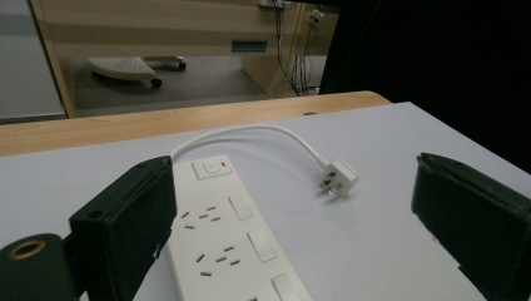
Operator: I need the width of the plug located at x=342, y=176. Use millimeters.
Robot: 36
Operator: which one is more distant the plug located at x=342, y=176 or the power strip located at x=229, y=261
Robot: plug
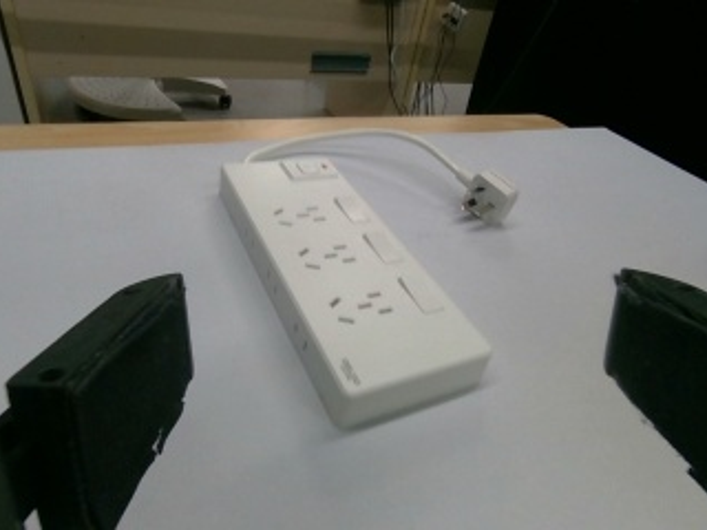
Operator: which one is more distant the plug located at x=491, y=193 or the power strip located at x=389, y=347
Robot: plug
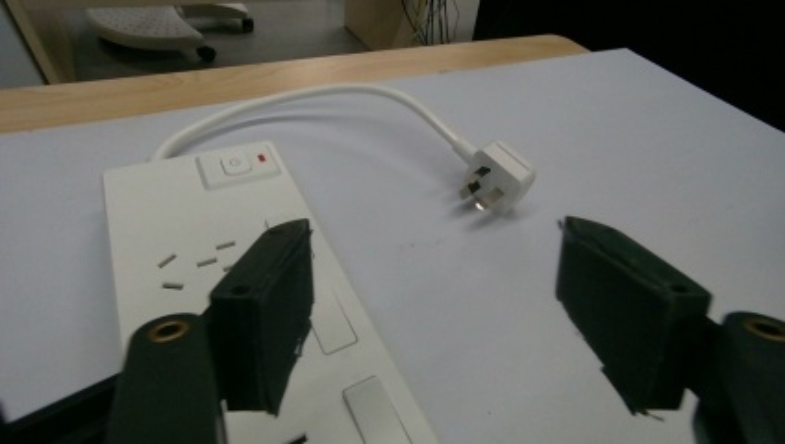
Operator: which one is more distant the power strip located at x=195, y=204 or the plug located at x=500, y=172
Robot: plug
